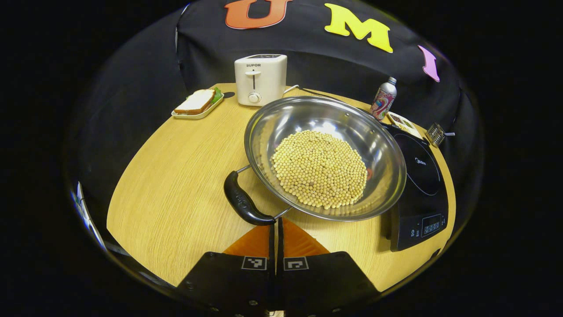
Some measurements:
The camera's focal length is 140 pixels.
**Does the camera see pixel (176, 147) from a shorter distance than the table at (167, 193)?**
no

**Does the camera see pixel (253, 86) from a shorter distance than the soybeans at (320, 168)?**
no

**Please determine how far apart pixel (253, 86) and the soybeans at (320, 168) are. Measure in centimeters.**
26.6 centimeters

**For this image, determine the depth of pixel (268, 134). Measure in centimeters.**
23.5 centimeters

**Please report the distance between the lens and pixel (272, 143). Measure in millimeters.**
242 millimeters

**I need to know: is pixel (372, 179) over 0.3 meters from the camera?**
no

